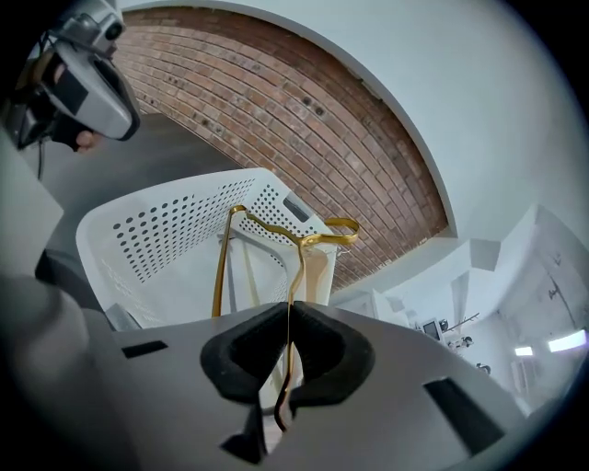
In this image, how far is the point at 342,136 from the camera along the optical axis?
53.8 cm

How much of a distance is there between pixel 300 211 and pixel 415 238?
3.141ft

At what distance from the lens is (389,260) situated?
93.7cm

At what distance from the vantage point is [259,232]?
1.322 ft

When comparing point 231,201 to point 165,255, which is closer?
point 165,255

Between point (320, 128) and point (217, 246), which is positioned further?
point (320, 128)

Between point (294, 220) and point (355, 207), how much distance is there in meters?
0.530

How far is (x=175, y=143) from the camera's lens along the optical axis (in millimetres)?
449

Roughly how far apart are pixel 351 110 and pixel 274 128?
35.3 centimetres

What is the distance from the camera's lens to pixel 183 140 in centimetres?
49.7

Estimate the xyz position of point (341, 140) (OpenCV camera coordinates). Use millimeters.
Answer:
(227, -424, 549)

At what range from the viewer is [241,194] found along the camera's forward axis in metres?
0.313

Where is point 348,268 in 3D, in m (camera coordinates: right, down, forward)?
(0.444, 0.282, 1.038)

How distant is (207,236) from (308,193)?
0.560 metres

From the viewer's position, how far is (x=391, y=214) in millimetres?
723

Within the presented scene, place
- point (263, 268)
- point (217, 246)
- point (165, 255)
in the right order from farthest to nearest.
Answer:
point (263, 268) → point (217, 246) → point (165, 255)

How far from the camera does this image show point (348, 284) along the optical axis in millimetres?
1173
